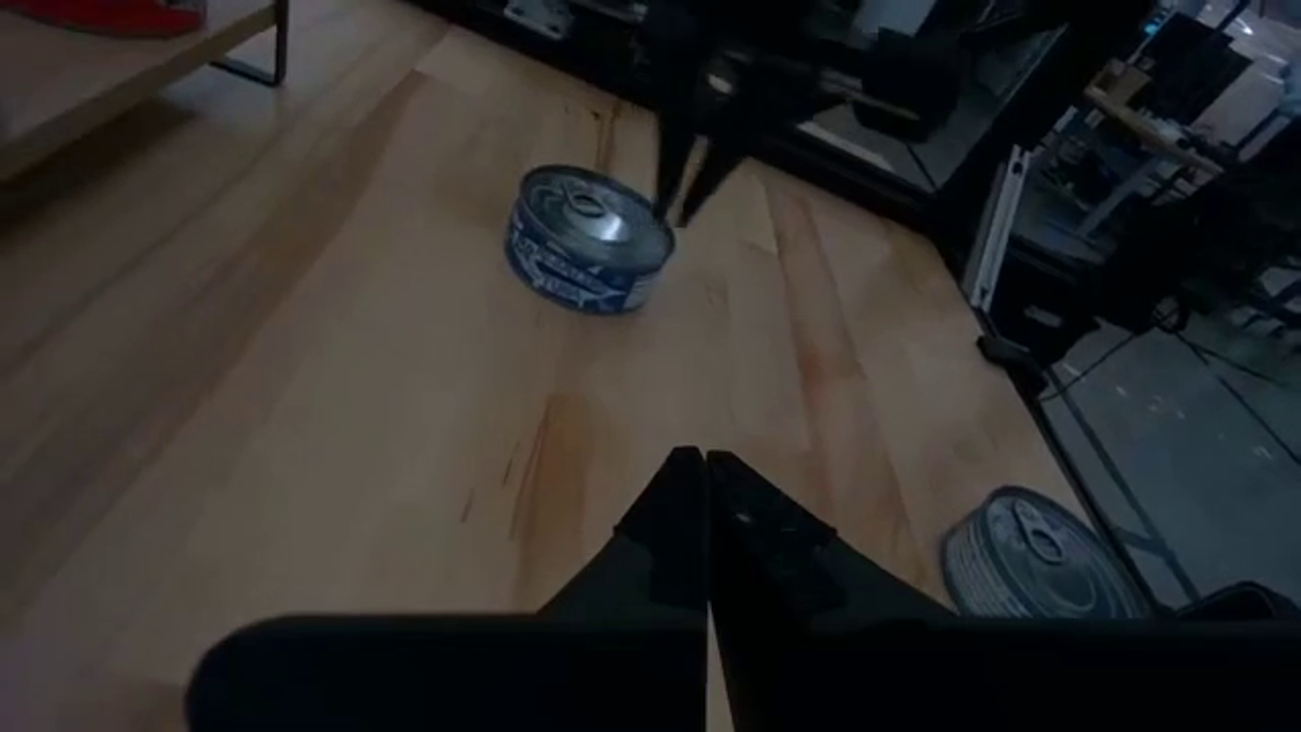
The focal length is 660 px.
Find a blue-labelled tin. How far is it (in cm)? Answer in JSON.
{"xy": [590, 242], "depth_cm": 31.4}
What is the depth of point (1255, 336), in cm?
397.5
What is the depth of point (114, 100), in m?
0.24
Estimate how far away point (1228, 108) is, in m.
3.99
